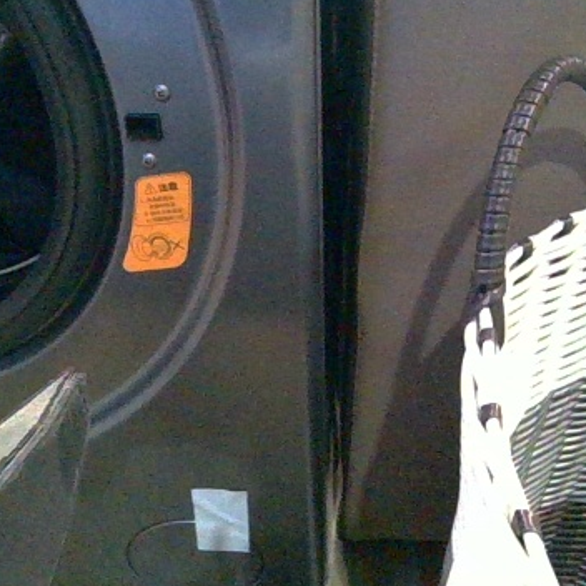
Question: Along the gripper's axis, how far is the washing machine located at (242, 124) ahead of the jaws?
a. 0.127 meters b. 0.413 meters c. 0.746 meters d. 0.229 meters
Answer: d

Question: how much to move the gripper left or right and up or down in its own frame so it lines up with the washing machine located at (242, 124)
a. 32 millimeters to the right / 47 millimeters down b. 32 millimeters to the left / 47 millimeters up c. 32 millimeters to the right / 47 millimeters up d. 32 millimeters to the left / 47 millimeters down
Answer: d

